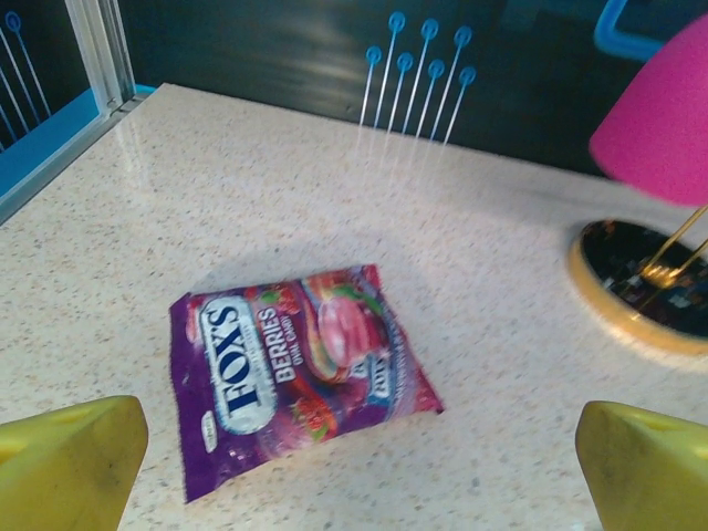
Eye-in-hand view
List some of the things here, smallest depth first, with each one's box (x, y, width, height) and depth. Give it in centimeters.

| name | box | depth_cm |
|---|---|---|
| pink table lamp | [570, 15, 138, 339] | 24.4 |
| purple candy bag | [170, 266, 274, 236] | 26.4 |

